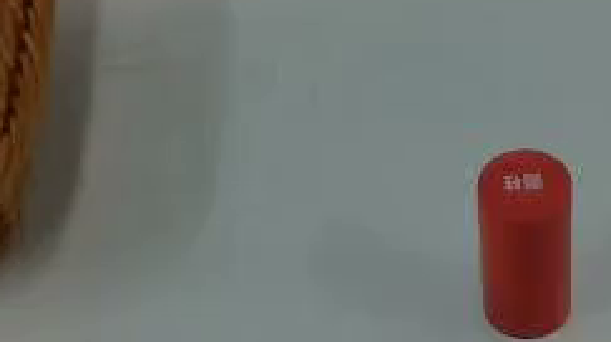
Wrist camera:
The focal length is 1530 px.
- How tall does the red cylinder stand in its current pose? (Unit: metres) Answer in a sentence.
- The red cylinder stands 0.063 metres high.
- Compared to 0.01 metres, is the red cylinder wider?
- yes
